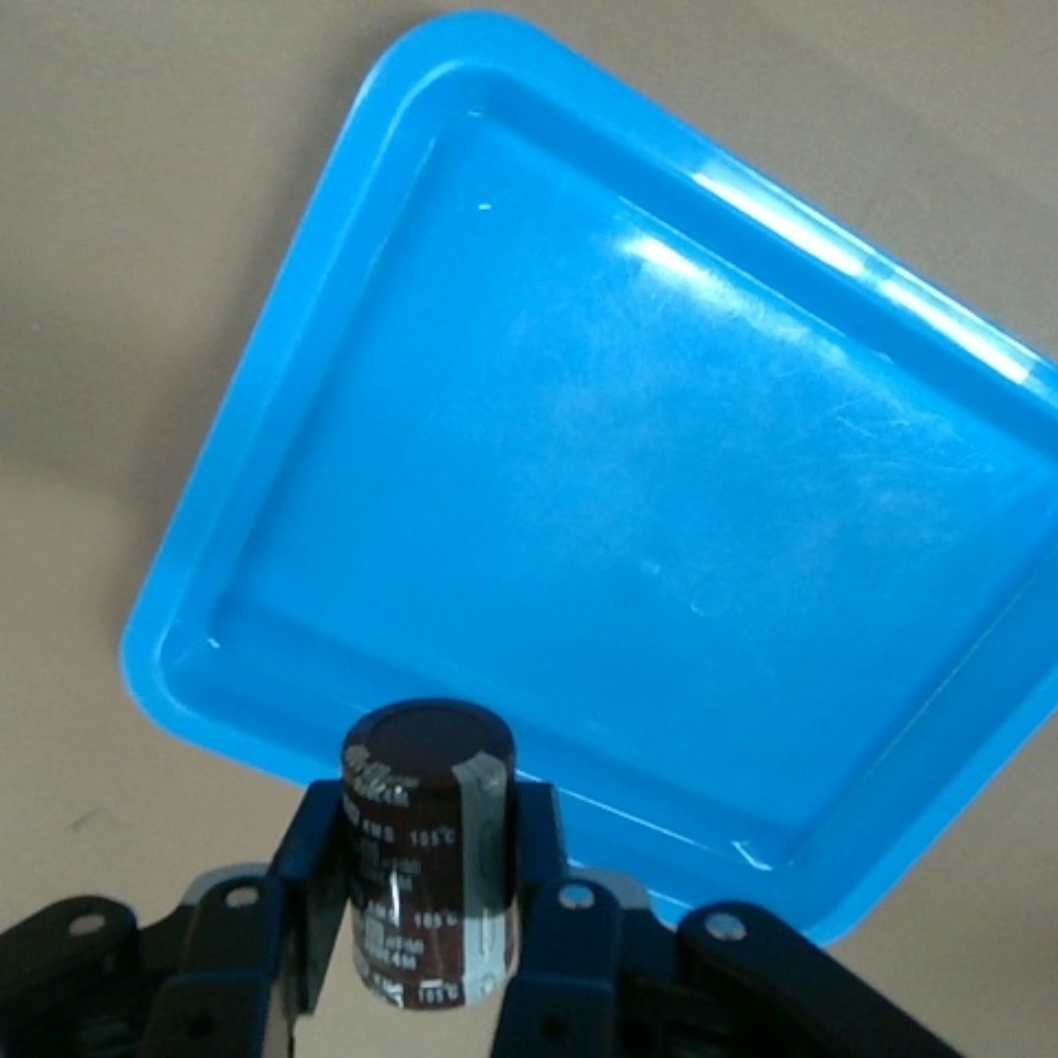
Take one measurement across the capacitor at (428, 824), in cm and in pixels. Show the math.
Real size ≈ 5.2 cm
Endpoints: (427, 702), (432, 1010)
Apparent size = √((432 - 427)² + (1010 - 702)²) = 308 px
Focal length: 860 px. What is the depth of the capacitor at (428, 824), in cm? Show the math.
Distance = focal length × real size / apparent size = 860 × 5.2 / 308 = 14.5 cm
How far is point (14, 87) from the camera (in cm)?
25.6
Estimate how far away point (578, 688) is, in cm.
34.8
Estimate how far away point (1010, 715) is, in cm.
33.3
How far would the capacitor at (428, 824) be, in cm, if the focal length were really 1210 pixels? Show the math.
Distance = focal length × real size / apparent size = 1210 × 5.2 / 308 = 20.4 cm
